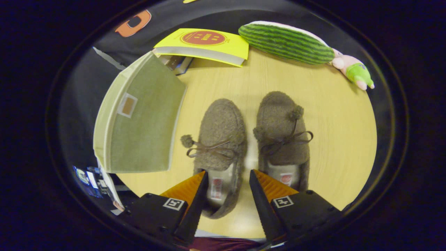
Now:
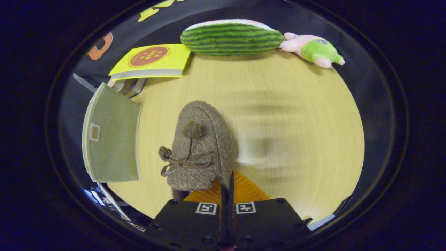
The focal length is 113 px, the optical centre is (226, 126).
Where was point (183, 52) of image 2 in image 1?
[242, 43]
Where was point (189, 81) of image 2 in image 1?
[250, 72]
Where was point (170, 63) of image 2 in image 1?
[231, 50]
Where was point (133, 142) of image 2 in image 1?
[170, 125]
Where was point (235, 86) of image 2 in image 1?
[297, 89]
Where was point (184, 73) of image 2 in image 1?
[243, 63]
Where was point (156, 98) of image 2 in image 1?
[208, 82]
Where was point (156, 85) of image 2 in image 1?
[206, 69]
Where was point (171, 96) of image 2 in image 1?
[229, 84]
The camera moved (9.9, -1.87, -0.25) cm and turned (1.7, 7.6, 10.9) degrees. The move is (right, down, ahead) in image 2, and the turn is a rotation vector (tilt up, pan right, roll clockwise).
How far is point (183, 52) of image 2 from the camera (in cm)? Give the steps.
In image 1: (242, 43)
Lens distortion: too large to triangulate
Depth by eye ≈ 26.7 cm
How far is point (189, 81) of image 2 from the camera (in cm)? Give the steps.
In image 1: (250, 72)
Lens distortion: too large to triangulate
Depth by eye ≈ 27.2 cm
